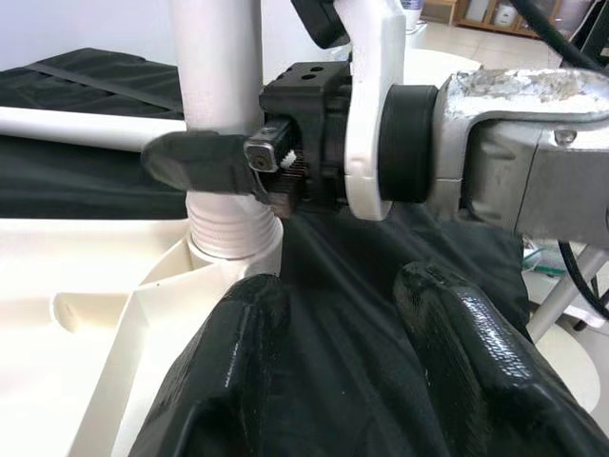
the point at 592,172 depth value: 9.9 cm
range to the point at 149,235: 21.1 cm
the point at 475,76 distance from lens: 11.8 cm
